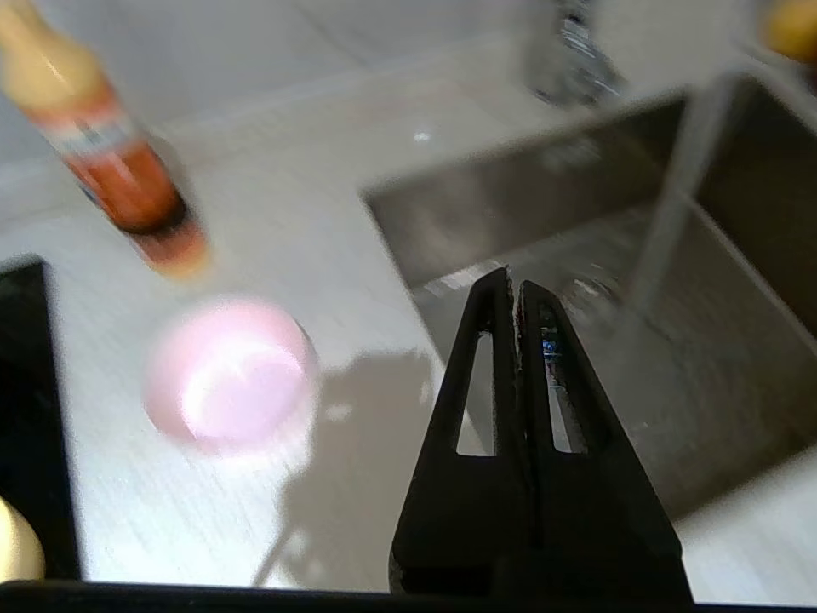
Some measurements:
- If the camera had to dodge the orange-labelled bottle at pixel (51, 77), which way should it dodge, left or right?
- right
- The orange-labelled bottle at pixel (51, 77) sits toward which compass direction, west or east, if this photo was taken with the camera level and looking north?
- west
